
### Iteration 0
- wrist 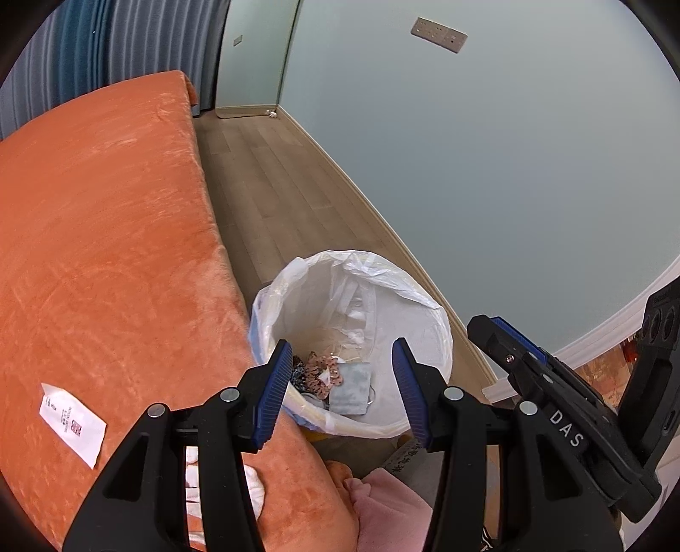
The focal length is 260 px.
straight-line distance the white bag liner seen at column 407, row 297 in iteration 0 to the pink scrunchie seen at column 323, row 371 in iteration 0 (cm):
19.0
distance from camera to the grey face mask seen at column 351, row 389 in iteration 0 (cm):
40.9

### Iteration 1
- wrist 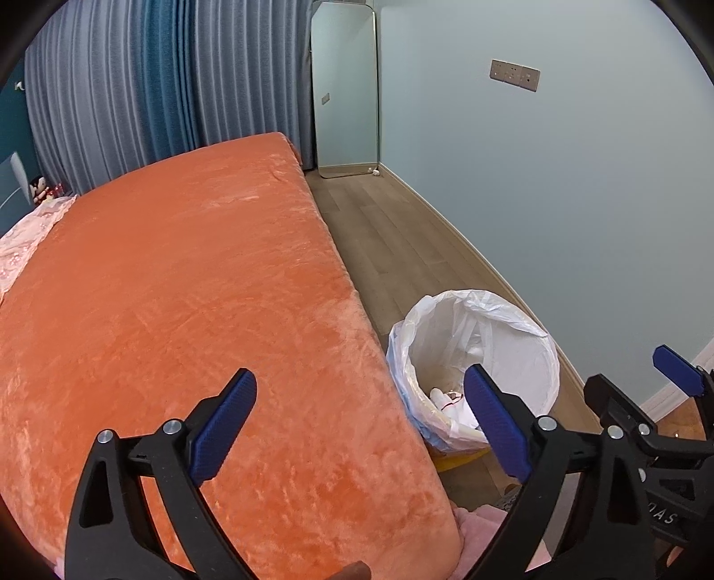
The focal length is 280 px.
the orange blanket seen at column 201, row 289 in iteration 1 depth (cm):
45.4
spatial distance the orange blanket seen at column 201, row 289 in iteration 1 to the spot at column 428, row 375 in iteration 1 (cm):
47.7
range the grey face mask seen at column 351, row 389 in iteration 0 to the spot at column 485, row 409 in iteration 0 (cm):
37.6
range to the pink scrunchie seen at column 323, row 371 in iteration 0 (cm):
42.7
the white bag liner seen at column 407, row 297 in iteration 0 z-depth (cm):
38.1
